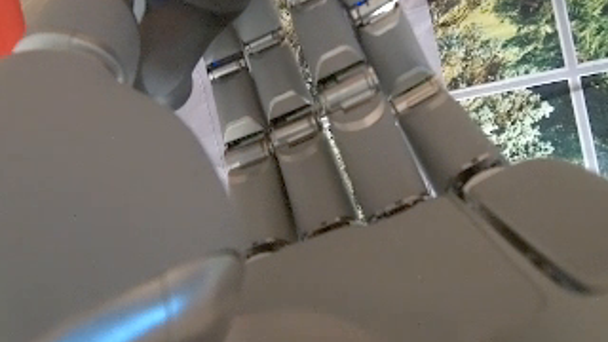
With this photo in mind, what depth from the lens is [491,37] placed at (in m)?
0.446

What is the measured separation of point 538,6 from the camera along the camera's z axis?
41.9cm

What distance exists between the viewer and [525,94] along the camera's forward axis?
0.449 metres

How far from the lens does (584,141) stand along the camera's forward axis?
0.440 meters

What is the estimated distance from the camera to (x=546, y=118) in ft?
1.471

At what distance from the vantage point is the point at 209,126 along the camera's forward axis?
0.700m

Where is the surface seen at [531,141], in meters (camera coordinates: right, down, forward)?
(0.235, -0.031, 0.462)

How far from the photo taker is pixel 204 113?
0.698 m

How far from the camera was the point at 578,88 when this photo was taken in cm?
42.7

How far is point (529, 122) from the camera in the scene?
1.498 ft
